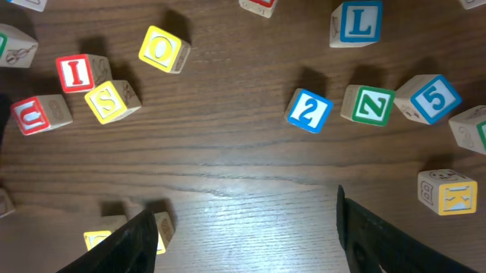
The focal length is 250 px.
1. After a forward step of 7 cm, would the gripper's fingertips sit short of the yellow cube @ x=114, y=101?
yes
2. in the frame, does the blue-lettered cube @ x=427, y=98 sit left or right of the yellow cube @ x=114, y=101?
right
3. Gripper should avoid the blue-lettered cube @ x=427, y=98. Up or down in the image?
down
